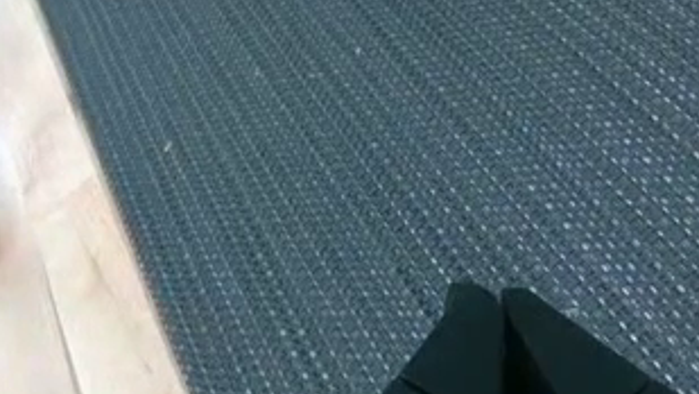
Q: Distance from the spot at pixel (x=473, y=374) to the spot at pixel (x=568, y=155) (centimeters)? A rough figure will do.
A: 19cm
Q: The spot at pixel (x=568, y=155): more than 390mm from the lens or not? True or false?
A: False
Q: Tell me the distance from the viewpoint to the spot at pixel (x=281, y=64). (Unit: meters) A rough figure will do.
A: 0.35m
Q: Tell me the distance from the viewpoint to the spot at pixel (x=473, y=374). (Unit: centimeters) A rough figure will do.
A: 8cm
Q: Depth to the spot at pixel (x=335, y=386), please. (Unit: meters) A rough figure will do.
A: 0.26m
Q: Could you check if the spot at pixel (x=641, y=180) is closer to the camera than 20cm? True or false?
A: False
